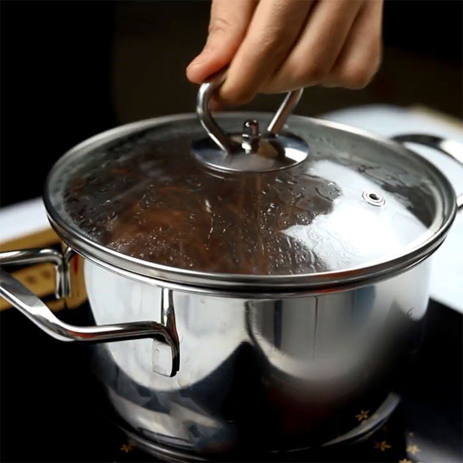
What does the metal knob on lid at (249, 139) measure across? I need it in meters. Roughly is fine. ~0.06 meters
the lid handle at (215, 125) how wide
I need it in meters. Roughly is fine. ~0.05 meters
Give the depth of the pot rim at (249, 279) relative to the camera. I need it in meters. Roughly is fine. ~0.53 meters
